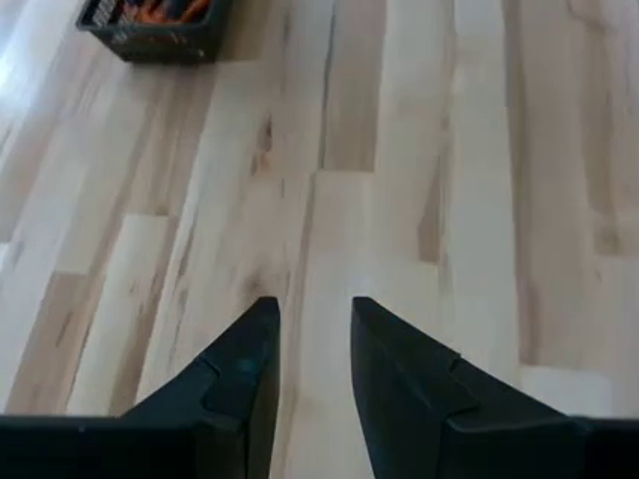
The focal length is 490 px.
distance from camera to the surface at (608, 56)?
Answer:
about 36.2 centimetres
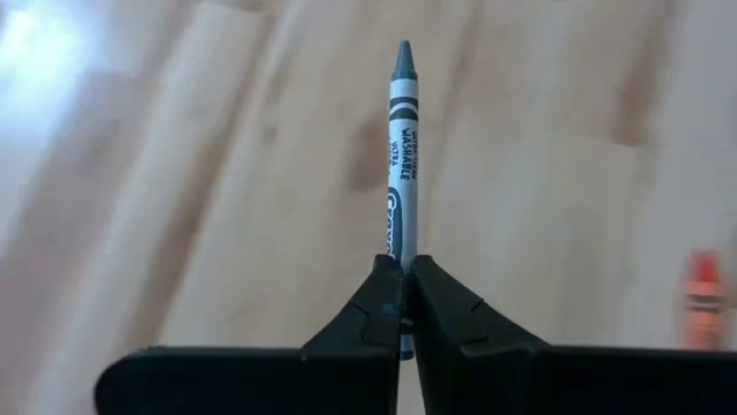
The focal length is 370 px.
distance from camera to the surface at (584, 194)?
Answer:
about 16.0 centimetres
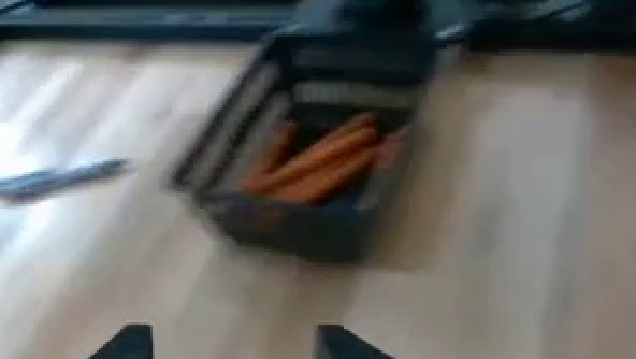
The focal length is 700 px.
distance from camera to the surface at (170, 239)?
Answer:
about 40.7 centimetres
